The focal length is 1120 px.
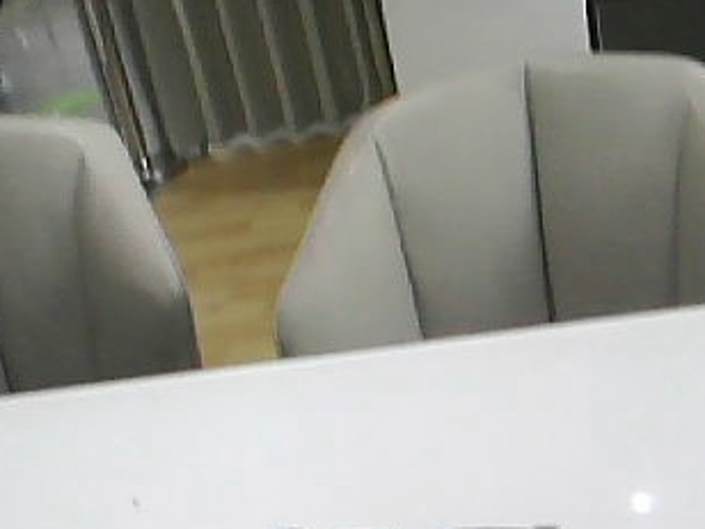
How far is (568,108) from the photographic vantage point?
3.478ft

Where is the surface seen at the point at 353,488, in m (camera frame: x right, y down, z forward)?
(0.001, 0.153, 0.761)

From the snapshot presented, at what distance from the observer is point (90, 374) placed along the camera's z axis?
1.259 m

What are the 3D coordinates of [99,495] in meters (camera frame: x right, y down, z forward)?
(-0.183, 0.167, 0.819)

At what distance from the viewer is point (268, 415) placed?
0.876 m

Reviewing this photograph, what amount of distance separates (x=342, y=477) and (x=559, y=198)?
41.1 cm

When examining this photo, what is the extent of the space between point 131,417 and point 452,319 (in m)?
0.330

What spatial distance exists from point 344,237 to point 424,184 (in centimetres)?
9.5

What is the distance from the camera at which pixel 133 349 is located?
3.912 feet

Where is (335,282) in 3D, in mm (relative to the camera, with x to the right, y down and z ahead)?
(-16, 17, 1039)

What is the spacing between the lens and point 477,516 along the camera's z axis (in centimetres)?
70.5

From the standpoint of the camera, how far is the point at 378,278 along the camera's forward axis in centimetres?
106.3

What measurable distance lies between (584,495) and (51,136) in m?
0.789

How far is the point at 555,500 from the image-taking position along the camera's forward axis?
2.316 feet

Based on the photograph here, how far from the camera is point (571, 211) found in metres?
1.060

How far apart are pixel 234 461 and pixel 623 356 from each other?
305mm

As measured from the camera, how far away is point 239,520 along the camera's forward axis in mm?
754

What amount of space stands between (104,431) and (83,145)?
442mm
